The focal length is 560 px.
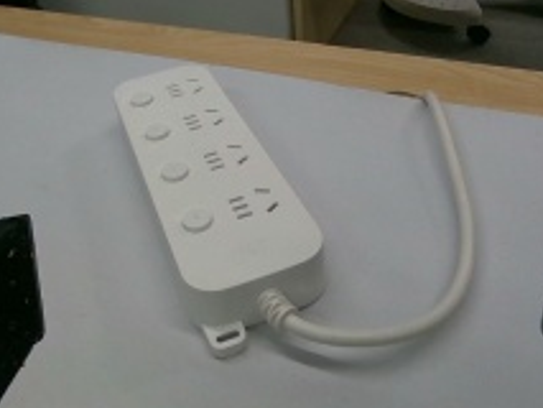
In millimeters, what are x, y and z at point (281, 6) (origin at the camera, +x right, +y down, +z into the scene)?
(25, -523, 1466)

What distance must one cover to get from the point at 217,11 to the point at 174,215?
1377mm

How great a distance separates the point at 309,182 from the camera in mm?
331

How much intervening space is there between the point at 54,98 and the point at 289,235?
0.894ft

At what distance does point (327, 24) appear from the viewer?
1732 millimetres

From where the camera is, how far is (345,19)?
1927 mm

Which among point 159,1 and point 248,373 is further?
point 159,1

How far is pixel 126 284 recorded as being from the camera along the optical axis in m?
0.28

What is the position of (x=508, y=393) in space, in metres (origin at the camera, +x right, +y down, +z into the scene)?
(0.094, 0.076, 0.226)

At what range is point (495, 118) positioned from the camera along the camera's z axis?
1.207ft

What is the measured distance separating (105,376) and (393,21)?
73.01 inches

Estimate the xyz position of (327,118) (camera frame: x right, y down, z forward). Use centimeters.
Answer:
(3.7, -5.8, 37.9)

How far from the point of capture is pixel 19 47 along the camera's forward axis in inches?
19.81

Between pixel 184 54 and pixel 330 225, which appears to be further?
pixel 184 54

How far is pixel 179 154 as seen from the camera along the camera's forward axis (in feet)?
1.01

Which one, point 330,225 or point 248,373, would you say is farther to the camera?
point 330,225

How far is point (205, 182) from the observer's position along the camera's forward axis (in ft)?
0.94

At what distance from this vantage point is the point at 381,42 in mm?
1791

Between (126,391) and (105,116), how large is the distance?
23.2cm

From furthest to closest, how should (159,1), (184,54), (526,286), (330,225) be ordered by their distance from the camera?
(159,1)
(184,54)
(330,225)
(526,286)

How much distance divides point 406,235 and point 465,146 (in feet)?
0.30

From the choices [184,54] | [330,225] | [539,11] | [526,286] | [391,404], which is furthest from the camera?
[539,11]

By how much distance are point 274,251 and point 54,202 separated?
0.545ft
